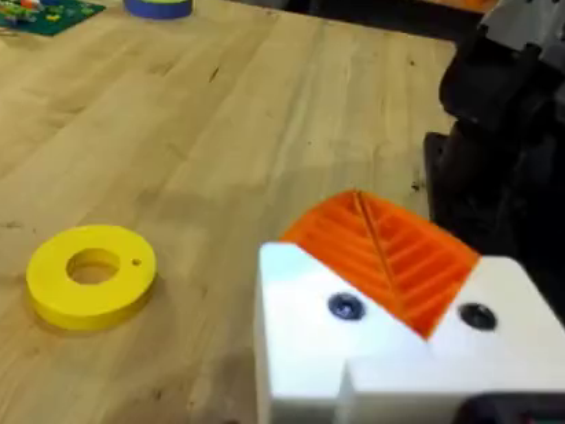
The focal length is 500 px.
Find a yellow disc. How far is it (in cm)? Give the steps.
Position in the image: (77, 306)
Edge pixels: (26, 278), (153, 278)
Apparent size = 153 - 26 = 127 px
Actual size ≈ 8.5 cm
Depth = focal length × actual size / apparent size = 500 × 8.5 / 127 = 33.5 cm
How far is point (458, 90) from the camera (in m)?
0.417
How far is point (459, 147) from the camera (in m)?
0.447
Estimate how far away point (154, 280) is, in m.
0.369
